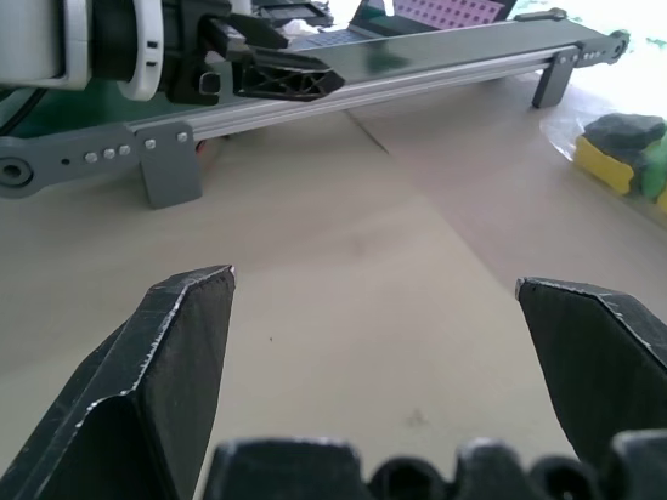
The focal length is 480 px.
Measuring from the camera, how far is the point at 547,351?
0.091 meters

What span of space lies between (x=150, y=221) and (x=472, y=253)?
24.9 cm

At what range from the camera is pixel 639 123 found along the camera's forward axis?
0.421 meters

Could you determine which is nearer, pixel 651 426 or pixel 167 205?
pixel 651 426

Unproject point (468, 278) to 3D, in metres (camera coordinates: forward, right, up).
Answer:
(0.350, 0.099, -0.021)

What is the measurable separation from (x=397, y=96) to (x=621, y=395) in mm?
382

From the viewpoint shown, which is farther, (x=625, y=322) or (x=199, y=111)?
(x=199, y=111)

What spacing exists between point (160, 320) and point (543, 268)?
34.5 centimetres

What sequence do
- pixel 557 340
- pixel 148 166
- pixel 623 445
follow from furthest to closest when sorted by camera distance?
pixel 148 166
pixel 557 340
pixel 623 445

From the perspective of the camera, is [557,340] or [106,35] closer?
[557,340]

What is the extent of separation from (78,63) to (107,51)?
0.017 m

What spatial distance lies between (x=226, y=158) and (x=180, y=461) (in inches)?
15.84

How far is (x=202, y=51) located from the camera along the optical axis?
297 mm

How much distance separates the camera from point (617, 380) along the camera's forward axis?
6.9 centimetres

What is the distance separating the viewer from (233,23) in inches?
12.42

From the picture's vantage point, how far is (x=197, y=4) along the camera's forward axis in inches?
11.12

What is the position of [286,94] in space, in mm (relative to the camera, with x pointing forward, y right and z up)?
(332, -32, 106)

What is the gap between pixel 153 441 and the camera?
6.0 centimetres

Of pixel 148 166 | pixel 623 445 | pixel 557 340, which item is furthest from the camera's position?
pixel 148 166

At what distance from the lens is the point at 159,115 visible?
330 millimetres

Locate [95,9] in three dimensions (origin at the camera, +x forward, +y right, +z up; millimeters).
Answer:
(258, -125, 127)

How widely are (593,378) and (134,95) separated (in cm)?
28.9

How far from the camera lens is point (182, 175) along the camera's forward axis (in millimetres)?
362
